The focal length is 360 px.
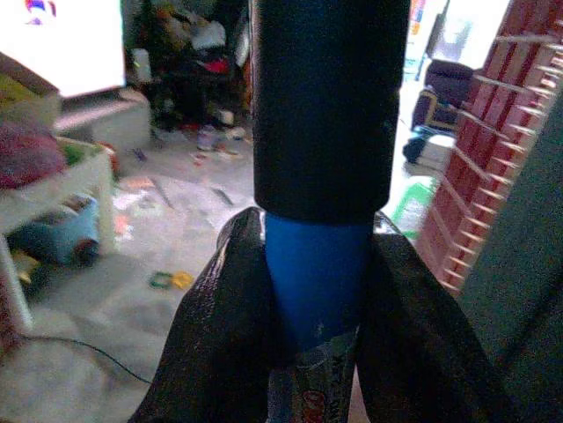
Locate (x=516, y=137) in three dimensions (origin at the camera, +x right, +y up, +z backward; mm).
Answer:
(226, 66, -343)

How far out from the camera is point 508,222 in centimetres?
37.6

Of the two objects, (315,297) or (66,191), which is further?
(66,191)

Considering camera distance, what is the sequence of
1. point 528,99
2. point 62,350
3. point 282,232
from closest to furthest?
point 282,232, point 528,99, point 62,350

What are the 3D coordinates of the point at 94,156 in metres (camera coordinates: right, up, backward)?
(-0.587, 0.157, -1.121)

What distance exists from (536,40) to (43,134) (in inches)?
42.80

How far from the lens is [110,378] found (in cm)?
91.4

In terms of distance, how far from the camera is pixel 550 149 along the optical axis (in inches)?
13.17

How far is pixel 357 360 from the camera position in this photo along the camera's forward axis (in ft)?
0.244

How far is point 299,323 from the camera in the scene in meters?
0.067

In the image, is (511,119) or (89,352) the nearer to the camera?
(511,119)

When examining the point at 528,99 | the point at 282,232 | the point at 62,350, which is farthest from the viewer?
the point at 62,350

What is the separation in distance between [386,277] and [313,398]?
3.1 centimetres

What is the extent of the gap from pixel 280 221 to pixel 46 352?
3.765 ft

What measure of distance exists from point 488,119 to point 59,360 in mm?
1096

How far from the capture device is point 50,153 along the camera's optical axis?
963 mm

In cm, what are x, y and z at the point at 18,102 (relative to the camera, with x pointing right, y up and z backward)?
(-73.3, 28.9, -99.8)

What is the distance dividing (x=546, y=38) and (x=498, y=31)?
0.113 meters

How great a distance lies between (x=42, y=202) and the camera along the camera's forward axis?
3.174 feet

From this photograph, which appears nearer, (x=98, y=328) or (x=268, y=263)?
(x=268, y=263)

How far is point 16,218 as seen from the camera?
2.974 ft

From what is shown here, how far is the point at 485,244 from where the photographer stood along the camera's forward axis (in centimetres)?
39.4

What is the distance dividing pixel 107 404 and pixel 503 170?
3.170 ft
